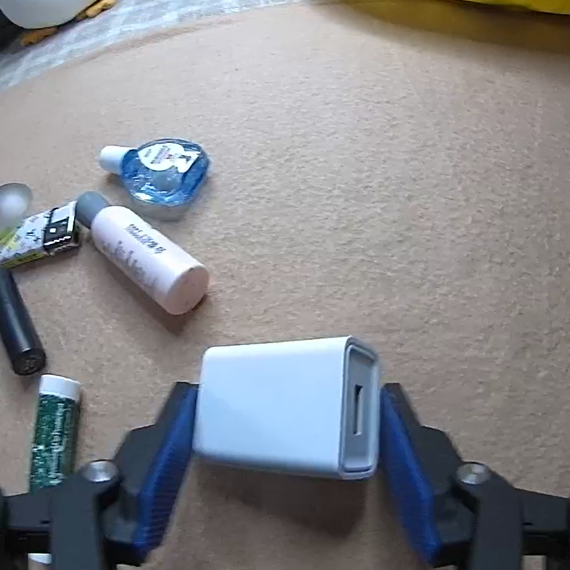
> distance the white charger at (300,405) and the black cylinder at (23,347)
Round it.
0.11 metres.
